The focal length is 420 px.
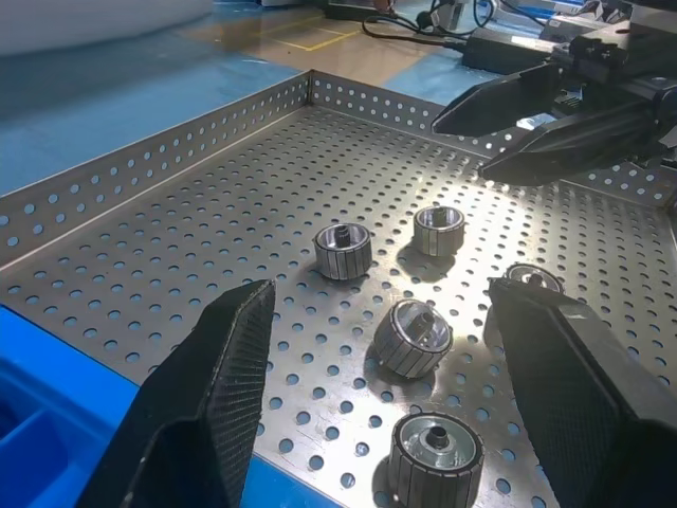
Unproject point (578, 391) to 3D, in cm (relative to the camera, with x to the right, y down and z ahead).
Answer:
(3.9, 2.3, 6.8)

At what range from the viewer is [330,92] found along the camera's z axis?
478 millimetres

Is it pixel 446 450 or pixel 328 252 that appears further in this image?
pixel 328 252

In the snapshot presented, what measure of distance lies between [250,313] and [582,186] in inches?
16.31

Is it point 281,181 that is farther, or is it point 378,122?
point 378,122

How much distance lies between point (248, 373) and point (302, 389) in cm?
13.3

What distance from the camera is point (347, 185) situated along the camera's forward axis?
1.187 ft

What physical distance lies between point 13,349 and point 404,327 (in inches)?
6.17

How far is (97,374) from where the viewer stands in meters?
0.13

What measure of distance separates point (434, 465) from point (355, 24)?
0.92 m

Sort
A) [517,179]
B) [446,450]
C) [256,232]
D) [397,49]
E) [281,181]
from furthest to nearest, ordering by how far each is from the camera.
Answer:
[397,49] > [281,181] > [256,232] > [517,179] > [446,450]

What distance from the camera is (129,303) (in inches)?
9.42

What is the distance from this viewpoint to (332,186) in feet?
1.18

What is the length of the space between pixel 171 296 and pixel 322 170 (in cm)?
18.7

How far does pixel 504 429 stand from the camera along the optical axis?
0.644 ft

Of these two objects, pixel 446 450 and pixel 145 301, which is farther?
pixel 145 301

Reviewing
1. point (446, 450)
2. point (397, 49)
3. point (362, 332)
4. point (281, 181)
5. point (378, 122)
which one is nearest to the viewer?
point (446, 450)

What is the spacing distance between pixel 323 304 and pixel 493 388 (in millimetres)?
105

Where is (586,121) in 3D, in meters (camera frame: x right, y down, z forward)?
(0.107, -0.059, 0.180)

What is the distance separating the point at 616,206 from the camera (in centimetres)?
37.8

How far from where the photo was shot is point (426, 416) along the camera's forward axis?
0.18 meters

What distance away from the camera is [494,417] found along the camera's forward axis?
0.20 meters

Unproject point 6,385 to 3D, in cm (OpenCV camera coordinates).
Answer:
(-11.3, 4.4, 13.8)
